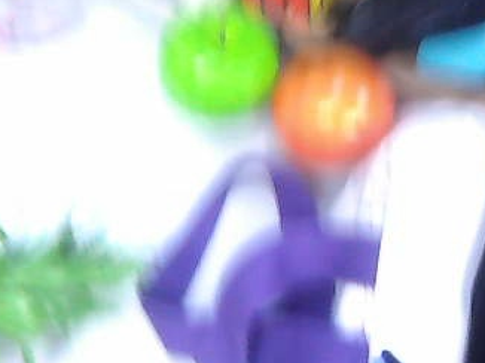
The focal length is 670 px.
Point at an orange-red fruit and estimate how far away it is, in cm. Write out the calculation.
Location: (333, 106)
Endpoints: (285, 151), (375, 62)
Span in the image = sqrt((375 - 285)^2 + (151 - 62)^2) = 127 px
Physical span ≈ 7.8 cm
Distance from the camera = focal length * physical span / span in the image = 670 * 7.8 / 127 = 41.1 cm
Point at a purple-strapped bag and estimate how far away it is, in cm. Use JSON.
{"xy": [280, 317], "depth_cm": 35.0}
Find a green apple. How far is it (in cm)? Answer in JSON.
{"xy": [220, 58], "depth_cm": 41.5}
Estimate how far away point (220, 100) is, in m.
0.42
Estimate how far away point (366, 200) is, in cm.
38.2
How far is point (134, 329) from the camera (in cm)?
39.2
